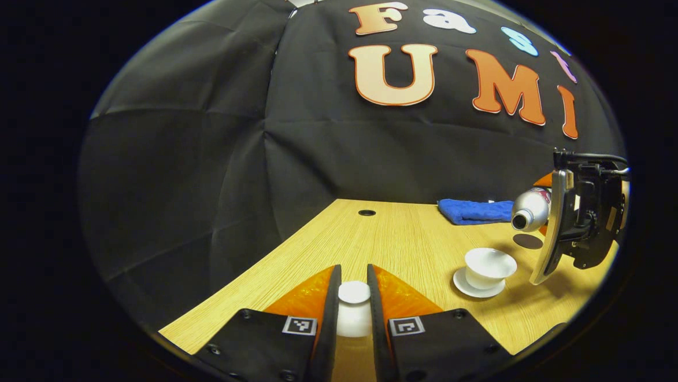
Query: Of the wooden table @ (384,239) and the white teacup lid @ (354,293), which sits deeper in the scene?
Result: The wooden table
Query: Depth reading at the open white teacup @ (489,266)? [cm]
Result: 16.8 cm
Query: Determine whether the spot at pixel (434,63) or the spot at pixel (377,314) is closer to the camera.
Result: The spot at pixel (377,314)
Query: The folded blue cloth @ (477,210) is how far from the camera? [cm]
Result: 46.0 cm
Query: Does the spot at pixel (292,274) sit beyond the 10 cm mark from the camera?
Result: Yes
